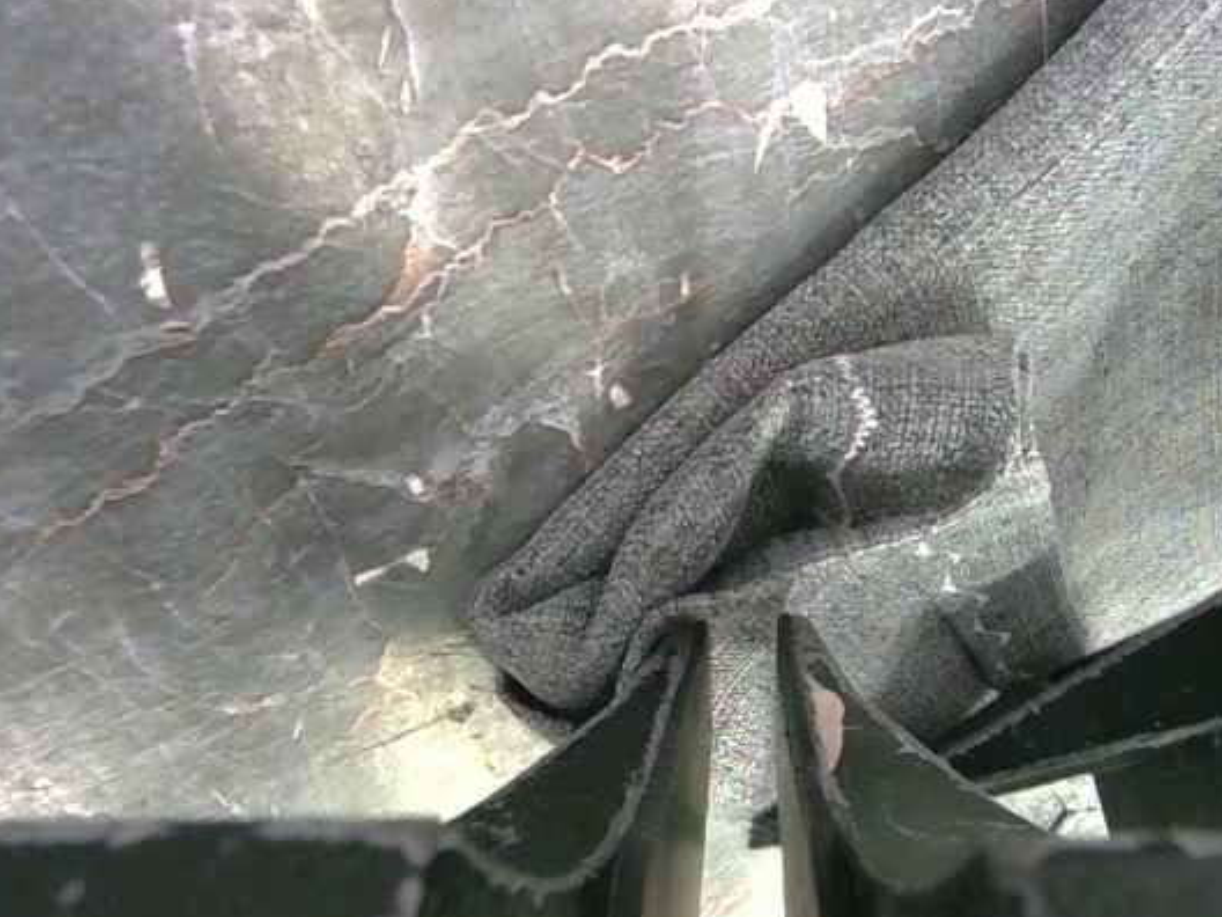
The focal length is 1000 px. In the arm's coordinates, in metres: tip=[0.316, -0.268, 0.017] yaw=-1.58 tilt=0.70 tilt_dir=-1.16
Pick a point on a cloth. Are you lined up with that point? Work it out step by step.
Cloth: at (996, 448)
Spot straight below the gripper: (696, 600)
Offset right in the image ~ 0.043 m
Offset up in the image ~ 0.020 m
Image right, in the arm's axes = (cos(yaw), sin(yaw)) = (cos(-1.58), sin(-1.58)) = (-0.009, -1.000)
Image up, in the arm's axes = (-sin(yaw), cos(yaw)) = (1.000, -0.009)
Move = offset right * image right + offset up * image up = 0.043 * (-0.009, -1.000) + 0.020 * (1.000, -0.009) = (0.020, -0.043) m
New position = tip + move = (0.316, -0.268) + (0.020, -0.043) = (0.336, -0.311) m
Distance to move = sqrt(0.020**2 + (-0.043)**2) = 0.047 m
Lined up (within 0.02 m)? 0.047 >= 0.02, so no
